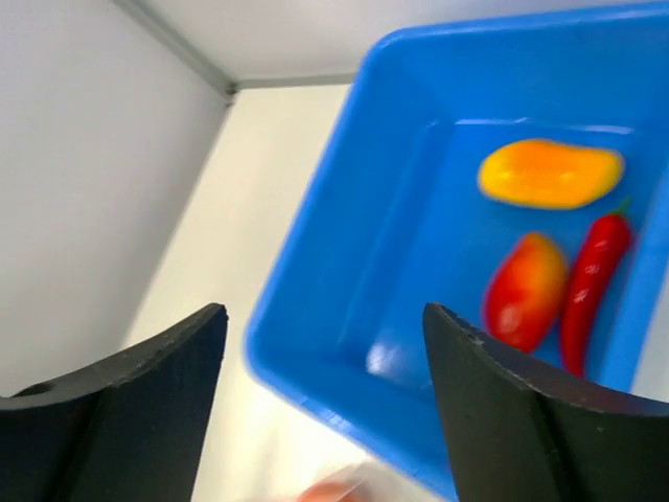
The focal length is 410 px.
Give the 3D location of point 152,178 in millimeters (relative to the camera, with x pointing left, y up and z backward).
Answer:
(348, 145, -777)

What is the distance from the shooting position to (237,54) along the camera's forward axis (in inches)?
28.38

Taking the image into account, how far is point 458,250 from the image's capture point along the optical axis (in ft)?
1.475

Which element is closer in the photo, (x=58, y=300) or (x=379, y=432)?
(x=379, y=432)

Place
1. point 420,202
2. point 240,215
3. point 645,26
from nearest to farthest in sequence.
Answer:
point 645,26
point 420,202
point 240,215

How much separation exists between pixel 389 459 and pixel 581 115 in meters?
0.377

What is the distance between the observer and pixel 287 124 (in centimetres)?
67.7

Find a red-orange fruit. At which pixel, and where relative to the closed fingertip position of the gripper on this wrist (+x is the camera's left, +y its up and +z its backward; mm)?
(525,291), offset (-170, -12, -207)

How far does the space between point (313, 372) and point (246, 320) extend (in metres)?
0.202

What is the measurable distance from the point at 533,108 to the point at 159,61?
25.21 inches

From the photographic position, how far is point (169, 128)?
2.558 feet

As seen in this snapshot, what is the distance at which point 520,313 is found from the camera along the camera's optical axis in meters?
0.354

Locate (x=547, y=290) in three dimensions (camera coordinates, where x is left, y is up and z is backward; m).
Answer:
(-0.184, -0.031, -0.351)

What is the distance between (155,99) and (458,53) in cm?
57.0

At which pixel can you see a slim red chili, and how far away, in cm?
(592,276), 34.7 cm

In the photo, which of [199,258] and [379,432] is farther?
[199,258]

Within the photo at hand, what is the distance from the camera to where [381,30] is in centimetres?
53.0

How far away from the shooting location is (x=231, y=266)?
2.082ft

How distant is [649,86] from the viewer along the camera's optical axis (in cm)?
34.8
